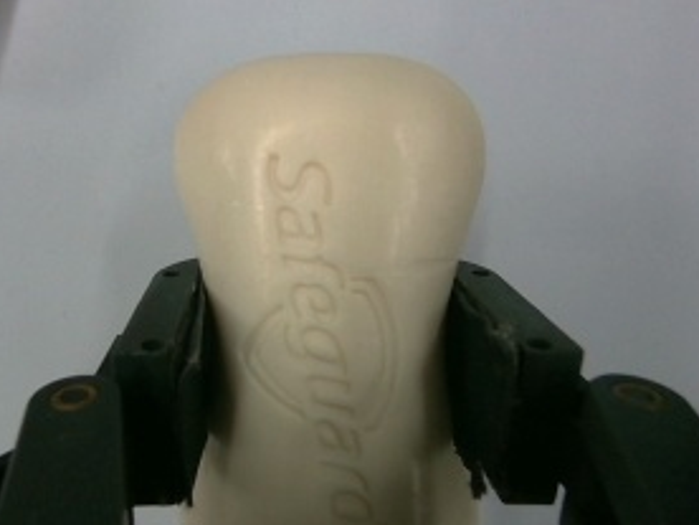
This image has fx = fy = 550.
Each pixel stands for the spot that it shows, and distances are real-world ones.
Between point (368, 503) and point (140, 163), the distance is 0.106m.
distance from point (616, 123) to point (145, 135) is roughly 0.122m
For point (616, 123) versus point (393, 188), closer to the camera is point (393, 188).
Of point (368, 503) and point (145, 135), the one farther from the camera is point (145, 135).
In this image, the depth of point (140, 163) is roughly 0.141m.
